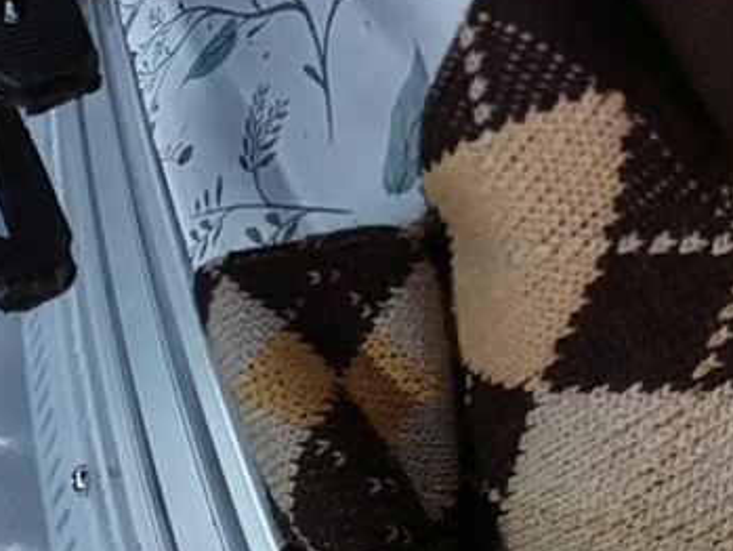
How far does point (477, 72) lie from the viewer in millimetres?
83

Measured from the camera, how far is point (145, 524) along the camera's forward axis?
182 mm

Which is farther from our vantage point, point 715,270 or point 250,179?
point 250,179

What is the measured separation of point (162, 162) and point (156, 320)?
0.05m

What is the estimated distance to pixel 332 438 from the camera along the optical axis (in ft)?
0.28

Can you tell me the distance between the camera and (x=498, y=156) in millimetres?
82

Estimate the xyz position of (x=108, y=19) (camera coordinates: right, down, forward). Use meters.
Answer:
(-0.123, -0.119, 0.308)

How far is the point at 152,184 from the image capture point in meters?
0.22

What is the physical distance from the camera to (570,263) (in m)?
0.08

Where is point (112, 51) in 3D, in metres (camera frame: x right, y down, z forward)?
(-0.111, -0.095, 0.286)

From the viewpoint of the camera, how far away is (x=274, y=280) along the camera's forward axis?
9.8 centimetres

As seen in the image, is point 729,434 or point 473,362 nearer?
point 729,434

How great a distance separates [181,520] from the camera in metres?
0.17

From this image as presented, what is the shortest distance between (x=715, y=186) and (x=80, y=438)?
0.21 metres

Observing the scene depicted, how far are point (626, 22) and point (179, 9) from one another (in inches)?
7.72

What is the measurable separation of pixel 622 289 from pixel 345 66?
9.6 cm

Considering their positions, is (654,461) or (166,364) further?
(166,364)

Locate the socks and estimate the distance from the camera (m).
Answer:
(694, 333), 0.071 m
